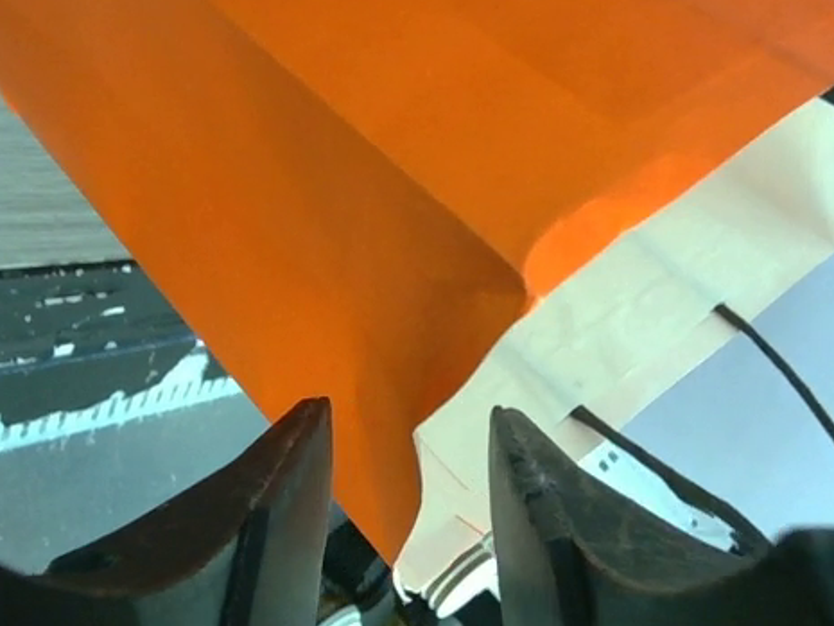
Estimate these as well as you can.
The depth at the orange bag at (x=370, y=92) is 12.0 centimetres.
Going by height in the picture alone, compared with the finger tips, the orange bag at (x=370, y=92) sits higher.
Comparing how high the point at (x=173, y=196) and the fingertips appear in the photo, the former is higher.
